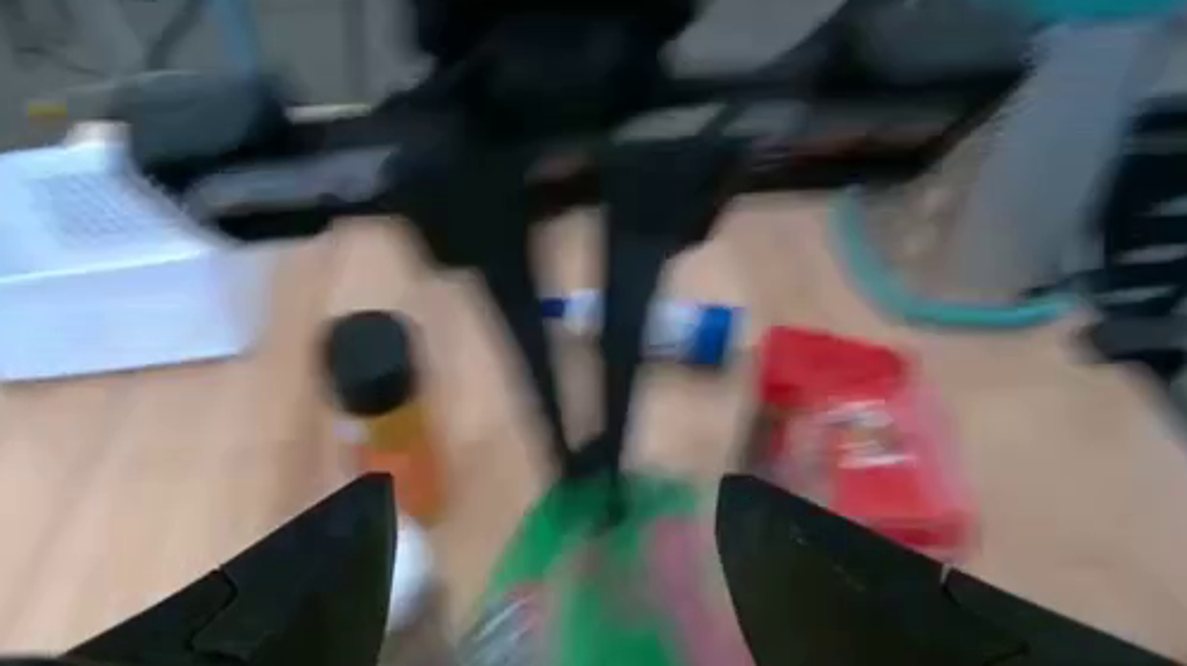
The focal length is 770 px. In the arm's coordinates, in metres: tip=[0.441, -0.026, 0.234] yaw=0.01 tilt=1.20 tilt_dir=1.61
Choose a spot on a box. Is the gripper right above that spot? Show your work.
Box: pixel (610, 624)
Going straight down, the gripper lands at: (564, 632)
Offset right in the image ≈ 0.008 m
Offset up in the image ≈ 0.002 m
Image right, in the arm's axes = (cos(yaw), sin(yaw)) = (cos(0.01), sin(0.01)) = (1.000, 0.010)
Image up, in the arm's axes = (-sin(yaw), cos(yaw)) = (-0.010, 1.000)
Move = offset right × image right + offset up × image up = 0.008 × (1.000, 0.010) + 0.002 × (-0.010, 1.000) = (0.008, 0.002) m
New position = tip + move = (0.441, -0.026) + (0.008, 0.002) = (0.449, -0.024) m
Length of the move = √(0.008² + 0.002²) = 0.008 m
Lined up (within 0.02 m)? 0.008 < 0.02, so yes
